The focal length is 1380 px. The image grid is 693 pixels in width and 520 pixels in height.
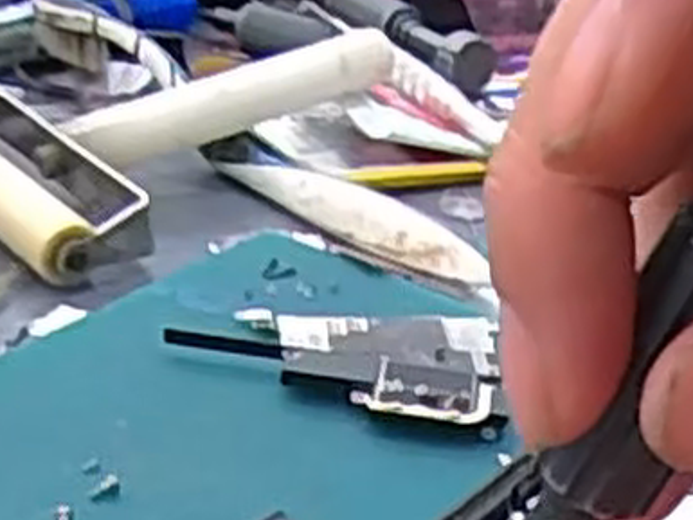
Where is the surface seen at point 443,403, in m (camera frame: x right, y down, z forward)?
(0.017, 0.025, 0.237)

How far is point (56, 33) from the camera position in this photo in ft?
1.34

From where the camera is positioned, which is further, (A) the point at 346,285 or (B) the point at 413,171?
(B) the point at 413,171

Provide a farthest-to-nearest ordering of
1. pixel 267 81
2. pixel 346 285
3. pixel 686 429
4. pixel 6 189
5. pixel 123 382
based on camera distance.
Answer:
pixel 267 81
pixel 6 189
pixel 346 285
pixel 123 382
pixel 686 429

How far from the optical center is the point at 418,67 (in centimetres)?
41.4

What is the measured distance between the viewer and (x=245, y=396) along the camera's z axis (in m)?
0.25

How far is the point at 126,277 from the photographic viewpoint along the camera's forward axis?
1.041ft

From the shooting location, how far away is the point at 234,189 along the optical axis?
36.8cm

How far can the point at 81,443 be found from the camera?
22.3cm

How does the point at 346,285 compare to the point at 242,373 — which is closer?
the point at 242,373

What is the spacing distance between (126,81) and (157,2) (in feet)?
0.19

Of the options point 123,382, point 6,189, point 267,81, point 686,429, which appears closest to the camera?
point 686,429

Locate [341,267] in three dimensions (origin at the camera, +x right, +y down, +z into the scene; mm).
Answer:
(-1, 2, 291)

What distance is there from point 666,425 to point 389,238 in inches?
7.89

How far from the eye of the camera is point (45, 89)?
417 millimetres

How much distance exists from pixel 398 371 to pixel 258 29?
0.25m

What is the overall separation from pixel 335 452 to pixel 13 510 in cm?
5.2

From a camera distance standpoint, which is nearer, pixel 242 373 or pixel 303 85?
pixel 242 373

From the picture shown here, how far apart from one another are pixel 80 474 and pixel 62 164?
0.459ft

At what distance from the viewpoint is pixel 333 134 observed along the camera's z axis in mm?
388

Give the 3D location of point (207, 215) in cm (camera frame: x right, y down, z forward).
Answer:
(-3.5, -1.1, 35.5)

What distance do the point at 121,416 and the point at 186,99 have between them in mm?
141

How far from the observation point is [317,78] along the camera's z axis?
0.37 m
